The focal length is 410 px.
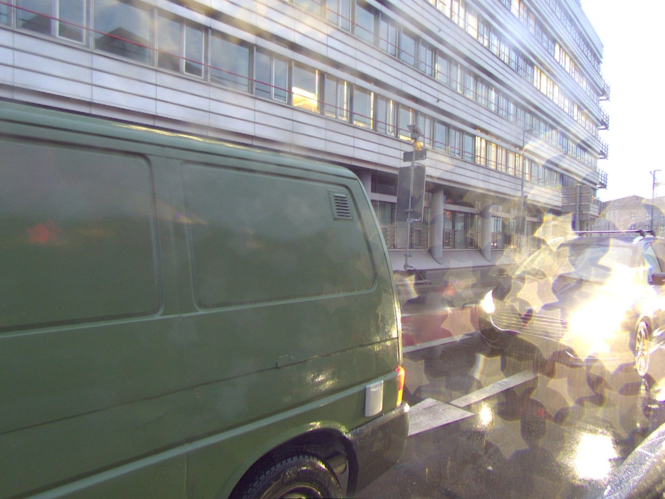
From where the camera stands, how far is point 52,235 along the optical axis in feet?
3.80

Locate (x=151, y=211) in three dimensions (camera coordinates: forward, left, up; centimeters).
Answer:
(138, 61, 13)

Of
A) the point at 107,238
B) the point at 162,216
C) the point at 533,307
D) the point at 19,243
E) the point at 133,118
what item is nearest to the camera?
the point at 19,243

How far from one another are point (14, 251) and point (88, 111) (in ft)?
1.63

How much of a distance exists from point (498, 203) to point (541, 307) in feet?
83.1

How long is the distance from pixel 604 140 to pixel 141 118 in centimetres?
5345

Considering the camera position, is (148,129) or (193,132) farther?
(193,132)

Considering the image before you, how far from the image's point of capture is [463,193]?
2465cm

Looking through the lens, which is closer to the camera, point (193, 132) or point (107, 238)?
point (107, 238)

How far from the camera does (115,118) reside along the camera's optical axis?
136 centimetres

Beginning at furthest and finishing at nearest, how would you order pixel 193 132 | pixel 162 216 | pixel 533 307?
pixel 533 307, pixel 193 132, pixel 162 216

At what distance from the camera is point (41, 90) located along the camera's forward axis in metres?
1.18

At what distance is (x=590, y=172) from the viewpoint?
40577 mm

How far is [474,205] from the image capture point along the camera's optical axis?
26.0 metres

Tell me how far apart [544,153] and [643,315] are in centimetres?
2948

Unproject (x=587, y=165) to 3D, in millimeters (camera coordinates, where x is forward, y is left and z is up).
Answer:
(39931, -24181, 7694)

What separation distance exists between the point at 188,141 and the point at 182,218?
0.28 m

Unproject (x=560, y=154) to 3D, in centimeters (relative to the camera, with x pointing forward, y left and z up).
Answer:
(3362, -1822, 728)

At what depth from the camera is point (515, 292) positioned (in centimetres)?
551

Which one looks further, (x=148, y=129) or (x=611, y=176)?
(x=611, y=176)

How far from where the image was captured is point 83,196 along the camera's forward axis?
3.71ft

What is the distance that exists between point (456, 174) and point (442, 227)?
9.00 feet

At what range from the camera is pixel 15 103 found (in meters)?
1.16
